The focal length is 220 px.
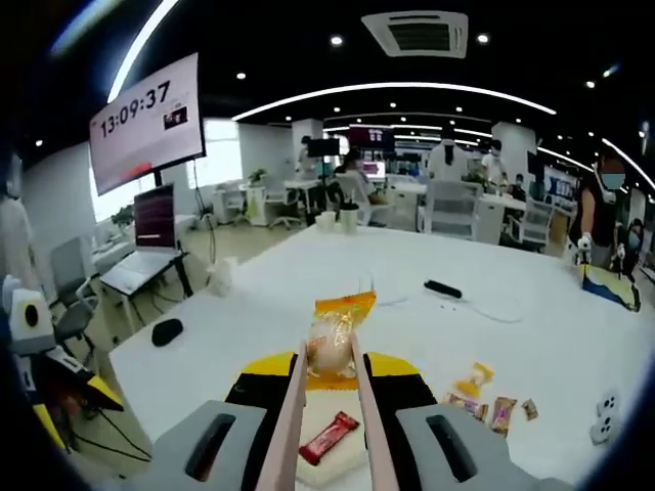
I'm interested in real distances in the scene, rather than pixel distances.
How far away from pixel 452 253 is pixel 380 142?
7.422 feet

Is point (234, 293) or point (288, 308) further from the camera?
point (234, 293)

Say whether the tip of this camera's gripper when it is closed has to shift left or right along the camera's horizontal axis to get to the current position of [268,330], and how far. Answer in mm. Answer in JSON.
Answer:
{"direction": "left", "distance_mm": 152}

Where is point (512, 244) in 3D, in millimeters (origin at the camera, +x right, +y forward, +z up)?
(2304, 2048, 113)

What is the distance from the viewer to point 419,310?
49.1 cm

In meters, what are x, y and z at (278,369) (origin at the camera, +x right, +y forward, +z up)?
(-0.023, 0.082, -0.050)

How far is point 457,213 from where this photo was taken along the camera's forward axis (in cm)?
161.6

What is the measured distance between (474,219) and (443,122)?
16.009 feet

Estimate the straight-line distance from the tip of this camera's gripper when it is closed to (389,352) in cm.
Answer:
30.7

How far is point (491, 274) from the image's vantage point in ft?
1.99

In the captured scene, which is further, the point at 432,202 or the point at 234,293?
the point at 432,202

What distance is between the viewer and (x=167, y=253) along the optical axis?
598 millimetres

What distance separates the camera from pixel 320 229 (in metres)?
1.07

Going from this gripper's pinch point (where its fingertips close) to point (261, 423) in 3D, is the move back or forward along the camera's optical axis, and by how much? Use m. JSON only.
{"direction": "back", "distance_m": 0.078}

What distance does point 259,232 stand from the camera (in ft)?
11.82

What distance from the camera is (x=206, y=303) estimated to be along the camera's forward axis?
1.769 feet

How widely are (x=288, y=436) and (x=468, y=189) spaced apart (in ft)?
6.22

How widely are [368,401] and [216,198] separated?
16.105 feet

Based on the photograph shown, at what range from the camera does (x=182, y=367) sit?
0.32m

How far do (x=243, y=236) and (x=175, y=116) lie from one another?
3.25m

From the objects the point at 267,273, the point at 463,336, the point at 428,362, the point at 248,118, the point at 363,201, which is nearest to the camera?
the point at 428,362

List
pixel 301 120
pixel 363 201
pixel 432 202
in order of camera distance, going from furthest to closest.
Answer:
pixel 301 120 > pixel 363 201 > pixel 432 202

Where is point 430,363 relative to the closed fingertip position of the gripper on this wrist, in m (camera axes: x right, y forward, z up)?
(0.175, 0.212, -0.152)

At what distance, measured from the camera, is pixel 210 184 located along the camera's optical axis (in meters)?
4.21

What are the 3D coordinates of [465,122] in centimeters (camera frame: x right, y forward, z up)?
(361.9, 422.3, 357.0)

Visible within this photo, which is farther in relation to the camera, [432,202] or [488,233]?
[488,233]

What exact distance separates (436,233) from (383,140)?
1555mm
